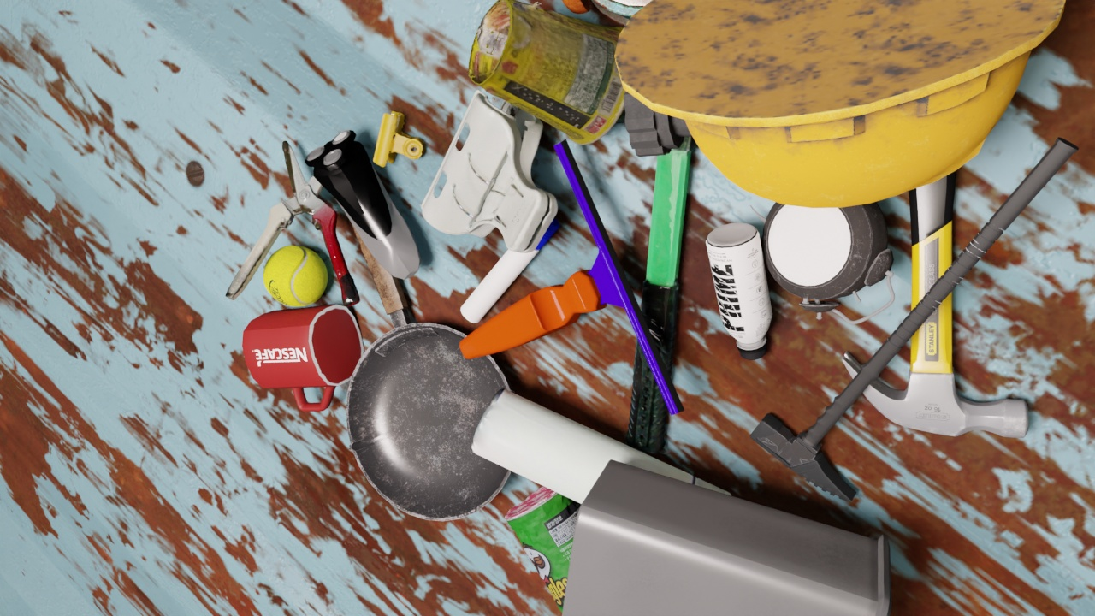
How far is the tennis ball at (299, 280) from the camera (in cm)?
84.3
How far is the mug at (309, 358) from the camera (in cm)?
85.4
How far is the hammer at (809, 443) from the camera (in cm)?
56.6
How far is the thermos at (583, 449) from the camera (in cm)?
70.6
